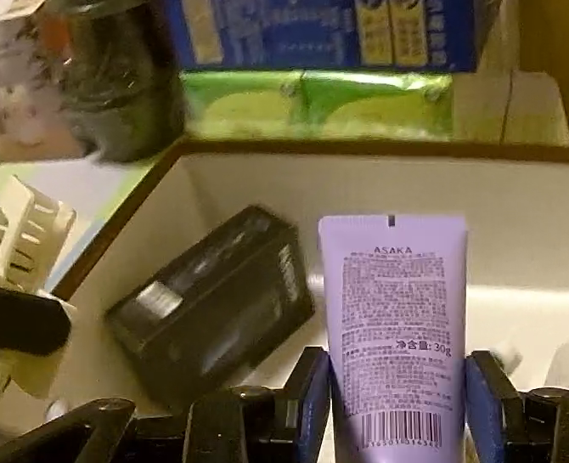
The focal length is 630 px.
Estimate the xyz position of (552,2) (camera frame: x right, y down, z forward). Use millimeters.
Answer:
(281, -248, 607)

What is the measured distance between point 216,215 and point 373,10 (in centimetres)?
19.7

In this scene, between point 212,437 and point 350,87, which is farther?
point 350,87

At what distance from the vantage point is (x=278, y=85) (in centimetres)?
54.1

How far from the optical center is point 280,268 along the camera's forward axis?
394 millimetres

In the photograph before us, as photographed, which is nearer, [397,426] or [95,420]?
[95,420]

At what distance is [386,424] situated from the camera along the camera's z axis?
126mm

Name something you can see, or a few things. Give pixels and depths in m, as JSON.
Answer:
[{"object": "purple tube", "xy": [395, 330], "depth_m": 0.135}, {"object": "black carton", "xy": [216, 296], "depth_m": 0.361}, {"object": "blue box", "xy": [331, 12], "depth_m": 0.485}]

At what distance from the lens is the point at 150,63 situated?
0.598 metres

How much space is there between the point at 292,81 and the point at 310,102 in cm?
2.3

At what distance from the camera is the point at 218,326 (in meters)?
0.369

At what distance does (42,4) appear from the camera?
23.37 inches

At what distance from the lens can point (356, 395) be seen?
0.429ft

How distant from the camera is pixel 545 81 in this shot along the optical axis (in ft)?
2.085

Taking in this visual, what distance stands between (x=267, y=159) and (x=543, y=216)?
179 mm

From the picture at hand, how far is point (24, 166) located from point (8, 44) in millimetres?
150

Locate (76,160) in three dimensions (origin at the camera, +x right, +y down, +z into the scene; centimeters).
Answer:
(-23.6, -7.7, 68.6)

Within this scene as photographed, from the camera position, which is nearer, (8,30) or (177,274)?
(177,274)
